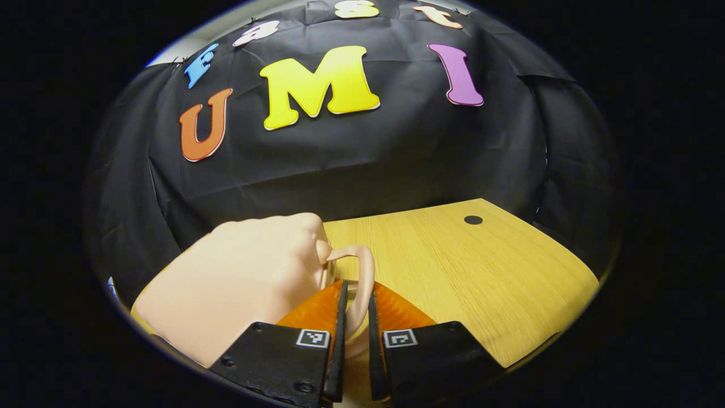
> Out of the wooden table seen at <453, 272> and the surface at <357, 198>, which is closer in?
wooden table seen at <453, 272>
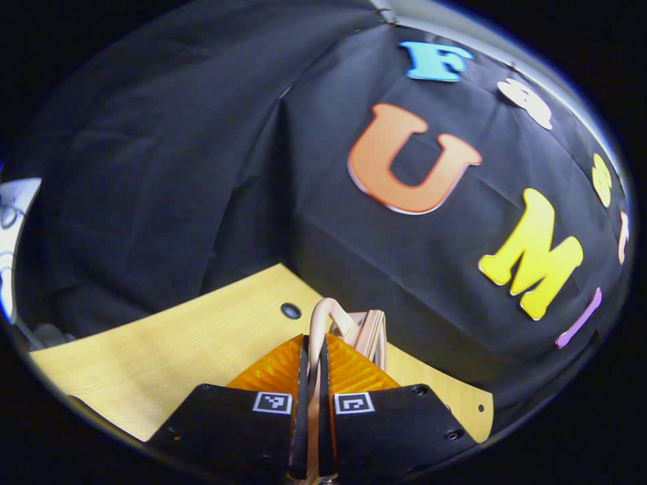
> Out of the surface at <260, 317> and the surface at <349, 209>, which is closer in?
surface at <260, 317>
